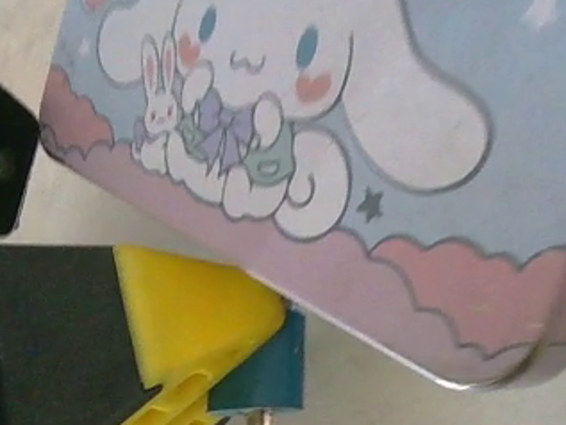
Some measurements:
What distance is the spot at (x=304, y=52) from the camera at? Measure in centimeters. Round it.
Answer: Somewhere near 14cm.
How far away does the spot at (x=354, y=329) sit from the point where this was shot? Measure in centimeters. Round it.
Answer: Maybe 12cm.
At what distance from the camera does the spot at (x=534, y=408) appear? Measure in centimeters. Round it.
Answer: The depth is 17cm.
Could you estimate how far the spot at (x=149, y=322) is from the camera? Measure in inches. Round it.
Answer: I'd say 6in.
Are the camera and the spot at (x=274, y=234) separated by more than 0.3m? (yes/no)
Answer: No.
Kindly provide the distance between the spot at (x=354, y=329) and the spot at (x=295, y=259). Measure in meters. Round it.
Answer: Approximately 0.02m.
